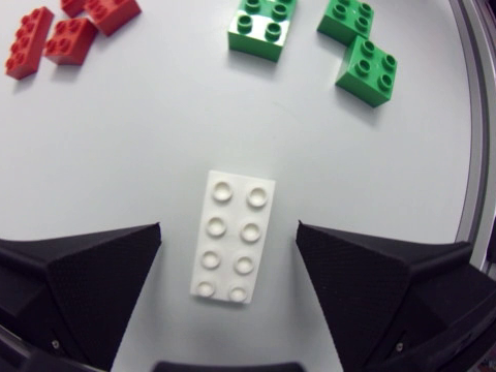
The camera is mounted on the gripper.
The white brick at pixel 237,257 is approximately 31 millimeters in width.
